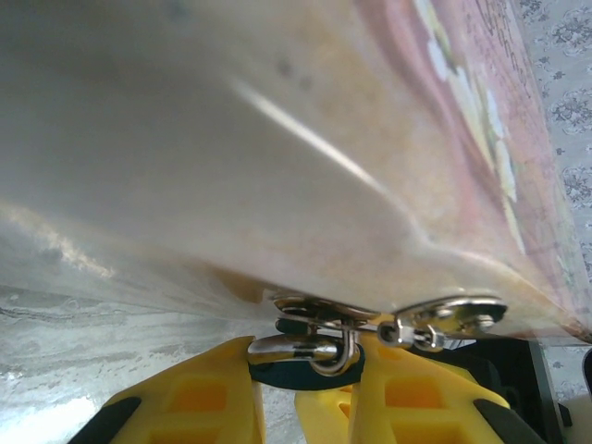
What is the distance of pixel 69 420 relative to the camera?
0.122 m

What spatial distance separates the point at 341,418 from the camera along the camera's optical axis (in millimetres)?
110

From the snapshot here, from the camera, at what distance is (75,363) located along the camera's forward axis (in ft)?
0.406

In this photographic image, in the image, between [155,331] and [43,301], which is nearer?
[43,301]

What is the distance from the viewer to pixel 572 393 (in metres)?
0.570

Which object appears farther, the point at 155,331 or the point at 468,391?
the point at 155,331

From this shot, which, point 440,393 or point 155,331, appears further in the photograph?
point 155,331

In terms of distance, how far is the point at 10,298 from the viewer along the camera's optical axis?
0.108 m

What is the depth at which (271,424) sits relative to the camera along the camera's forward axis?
0.212 m

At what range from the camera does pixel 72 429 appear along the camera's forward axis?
12.3 centimetres

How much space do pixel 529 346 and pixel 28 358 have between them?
7.14 inches

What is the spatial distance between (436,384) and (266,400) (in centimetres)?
3.5

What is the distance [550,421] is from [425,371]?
0.329 feet

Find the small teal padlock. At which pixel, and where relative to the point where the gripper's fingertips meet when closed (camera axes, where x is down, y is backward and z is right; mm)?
(294, 351), offset (-8, 18, -3)

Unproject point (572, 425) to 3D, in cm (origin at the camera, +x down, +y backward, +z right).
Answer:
(7.9, -14.0, 10.6)

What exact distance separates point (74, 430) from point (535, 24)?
2.395ft

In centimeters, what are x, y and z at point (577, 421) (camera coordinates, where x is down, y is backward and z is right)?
(7.7, -14.0, 10.8)

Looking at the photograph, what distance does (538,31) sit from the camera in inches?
21.98
